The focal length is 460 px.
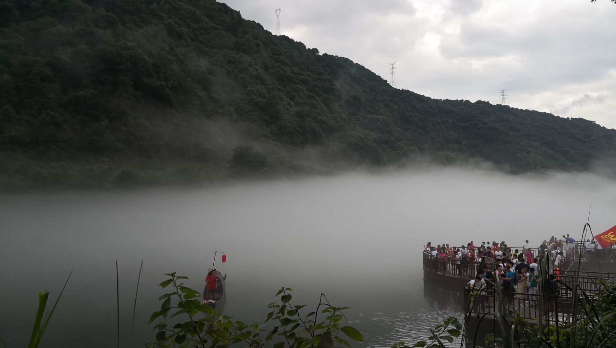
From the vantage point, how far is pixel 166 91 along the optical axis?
59.0 m

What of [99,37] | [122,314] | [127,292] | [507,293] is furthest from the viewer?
[99,37]

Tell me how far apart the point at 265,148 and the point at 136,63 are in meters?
19.3

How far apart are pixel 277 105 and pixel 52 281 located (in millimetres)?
48708

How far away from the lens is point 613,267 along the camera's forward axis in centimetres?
1653

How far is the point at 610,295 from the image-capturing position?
374 centimetres

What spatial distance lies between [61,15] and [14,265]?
41064mm

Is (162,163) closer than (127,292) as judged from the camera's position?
No

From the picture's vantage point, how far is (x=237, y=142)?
6191 cm

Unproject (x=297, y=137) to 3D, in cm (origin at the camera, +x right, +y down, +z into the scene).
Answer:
(-158, -537, 6794)

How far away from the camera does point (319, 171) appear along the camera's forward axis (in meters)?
62.7

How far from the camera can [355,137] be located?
73625mm

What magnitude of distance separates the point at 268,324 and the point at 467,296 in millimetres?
6519

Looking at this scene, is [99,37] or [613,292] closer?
[613,292]

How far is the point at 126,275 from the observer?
27.4m

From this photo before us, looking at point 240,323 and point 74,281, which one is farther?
point 74,281

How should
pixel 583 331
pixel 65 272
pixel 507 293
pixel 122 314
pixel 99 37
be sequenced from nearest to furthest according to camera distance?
pixel 583 331, pixel 507 293, pixel 122 314, pixel 65 272, pixel 99 37

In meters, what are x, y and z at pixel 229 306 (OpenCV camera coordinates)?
(-3.10, 5.24, 18.22)

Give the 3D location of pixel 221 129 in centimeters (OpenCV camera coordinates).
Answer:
(-1180, -604, 6316)

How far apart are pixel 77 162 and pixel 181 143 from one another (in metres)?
12.2

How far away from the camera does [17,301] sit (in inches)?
778

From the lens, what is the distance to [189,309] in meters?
2.28

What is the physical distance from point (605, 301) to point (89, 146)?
171 ft
